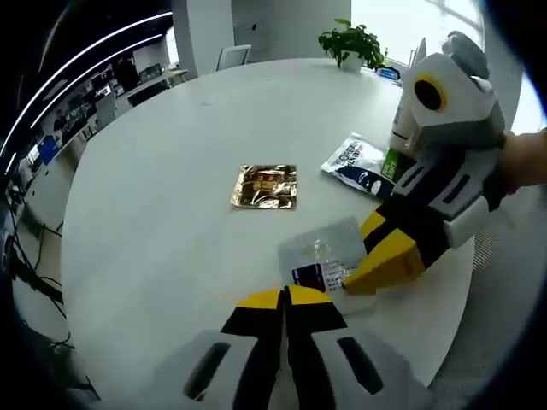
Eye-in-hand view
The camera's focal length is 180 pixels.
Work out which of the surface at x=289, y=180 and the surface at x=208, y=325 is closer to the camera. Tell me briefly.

Looks like the surface at x=208, y=325.

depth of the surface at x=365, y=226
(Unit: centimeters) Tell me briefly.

Around 12.0 centimetres.

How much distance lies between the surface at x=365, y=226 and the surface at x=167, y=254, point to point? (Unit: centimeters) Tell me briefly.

Roughly 16.9 centimetres in a straight line.

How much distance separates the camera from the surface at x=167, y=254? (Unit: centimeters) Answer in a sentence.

That's 13.9 centimetres.

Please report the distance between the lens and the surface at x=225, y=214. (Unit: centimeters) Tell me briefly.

16.6 centimetres.

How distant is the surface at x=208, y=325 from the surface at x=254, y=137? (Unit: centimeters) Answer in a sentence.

I'd say 23.5 centimetres.

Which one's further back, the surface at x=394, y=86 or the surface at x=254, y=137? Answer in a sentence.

The surface at x=394, y=86 sits farther back.

